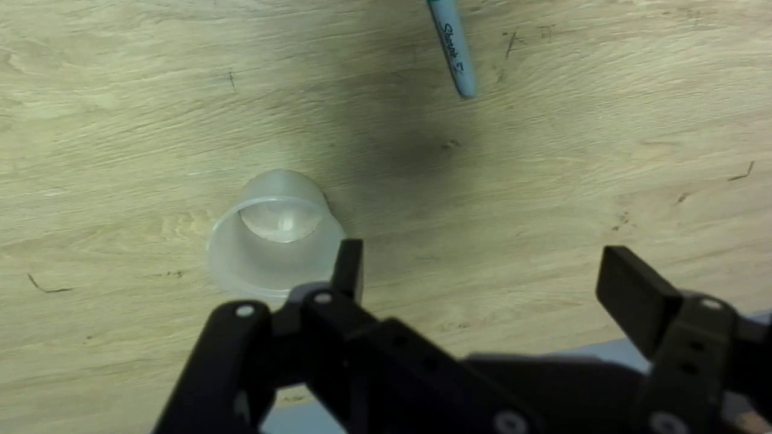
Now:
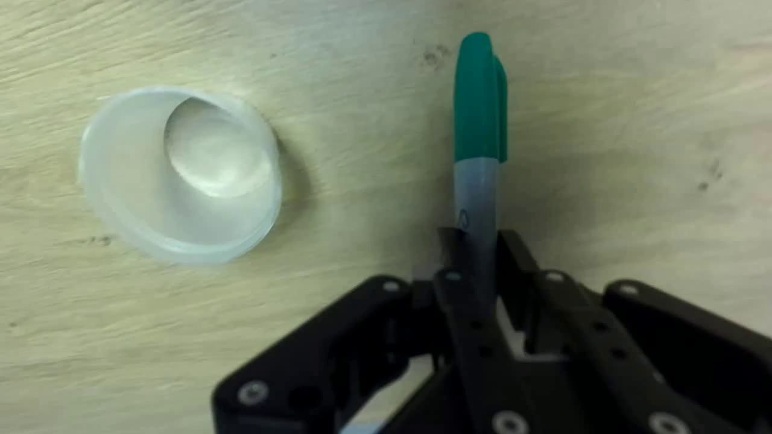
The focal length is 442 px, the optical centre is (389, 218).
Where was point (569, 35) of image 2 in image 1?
[541, 135]
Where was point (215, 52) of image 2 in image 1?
[288, 144]
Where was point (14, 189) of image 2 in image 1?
[106, 238]
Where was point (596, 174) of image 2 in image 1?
[549, 221]
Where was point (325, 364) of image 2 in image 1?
on the gripper
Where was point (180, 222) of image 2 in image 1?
[259, 270]
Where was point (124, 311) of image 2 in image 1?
[187, 323]
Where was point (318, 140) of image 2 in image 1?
[357, 202]
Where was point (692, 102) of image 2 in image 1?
[614, 177]
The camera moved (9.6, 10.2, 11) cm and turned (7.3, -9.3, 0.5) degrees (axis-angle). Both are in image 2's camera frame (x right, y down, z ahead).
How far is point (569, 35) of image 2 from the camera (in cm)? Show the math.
Match in image 1: (541, 135)
Lens distortion: small
Without the rotation = (541, 135) rotated by (-7.3, 9.3, -0.5) degrees = (623, 187)
Disparity in y = 187 − 35 = 152 px
Pixels from centre = 187 − 218 = -31 px
Depth = (focal length × move down − pixels from centre × move ahead) ÷ disparity = (442 × 10.2 − (-31) × 11) ÷ 152 = (4508.4 − (-341)) ÷ 152 = 4849.4 ÷ 152 = 31.9 cm
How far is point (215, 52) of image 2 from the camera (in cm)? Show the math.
Match in image 1: (288, 144)
Lens distortion: small
Without the rotation = (288, 144) rotated by (-7.3, 9.3, -0.5) degrees = (362, 203)
Disparity in y = 203 − 52 = 151 px
Pixels from centre = 203 − 218 = -15 px
Depth = (focal length × move down − pixels from centre × move ahead) ÷ disparity = (442 × 10.2 − (-15) × 11) ÷ 151 = (4508.4 − (-165)) ÷ 151 = 4673.4 ÷ 151 = 30.9 cm
